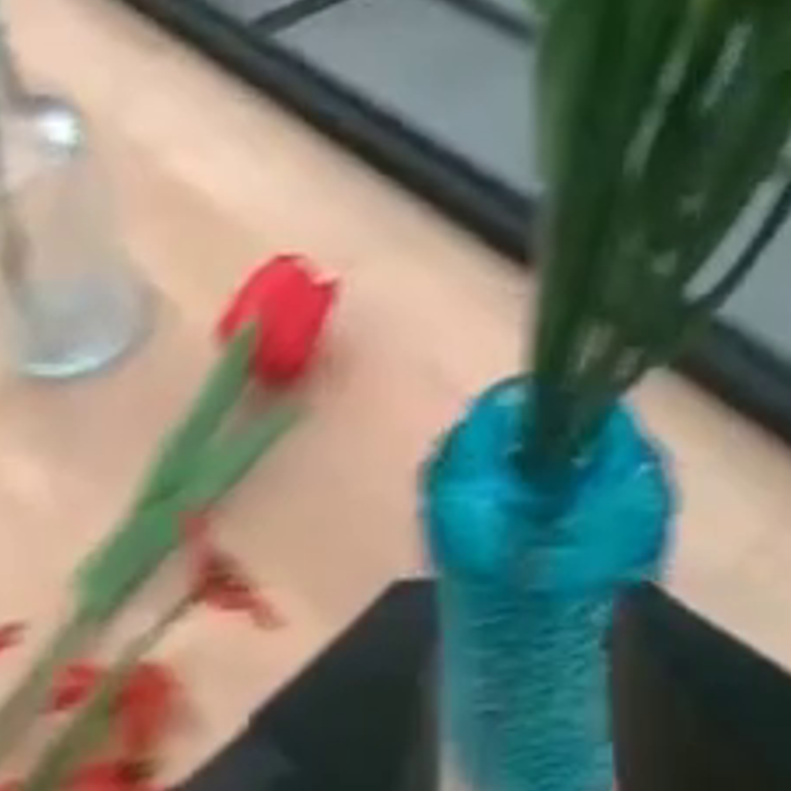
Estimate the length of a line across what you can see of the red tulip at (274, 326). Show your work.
Physical span ~ 4.1 cm
Edges: (253, 362), (311, 266)
Span in the image = sqrt((311 - 253)**2 + (362 - 266)**2) = 112 px
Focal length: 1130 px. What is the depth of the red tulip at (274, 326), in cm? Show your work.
Depth = focal length * physical span / span in the image = 1130 * 4.1 / 112 = 41.4 cm
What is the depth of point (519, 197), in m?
0.464
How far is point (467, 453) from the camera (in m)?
0.233
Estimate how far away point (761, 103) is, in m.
0.156
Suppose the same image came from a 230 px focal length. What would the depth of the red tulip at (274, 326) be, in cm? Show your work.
Depth = focal length * physical span / span in the image = 230 * 4.1 / 112 = 8.4 cm
